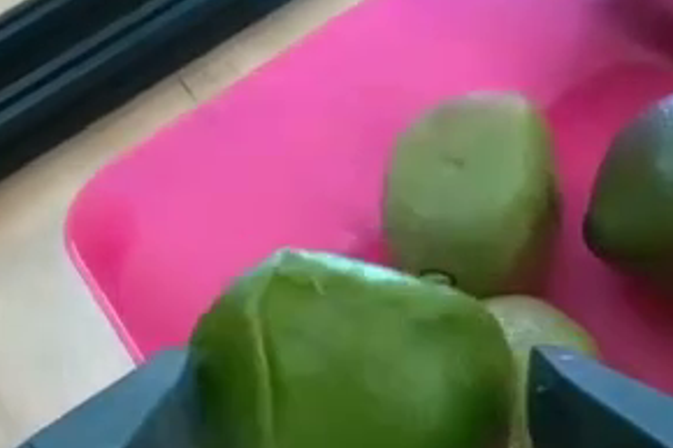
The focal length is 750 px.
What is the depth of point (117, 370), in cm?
21.9
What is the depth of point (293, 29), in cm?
29.5
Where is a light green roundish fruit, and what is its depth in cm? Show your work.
Position in the image: (349, 353)
Endpoints: (193, 333), (501, 444)
Size in the image = √((501 − 193)² + (444 − 333)²) = 327 px
Actual size ≈ 4.6 cm
Depth = focal length × actual size ÷ size in the image = 750 × 4.6 ÷ 327 = 10.6 cm
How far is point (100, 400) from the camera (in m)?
0.083
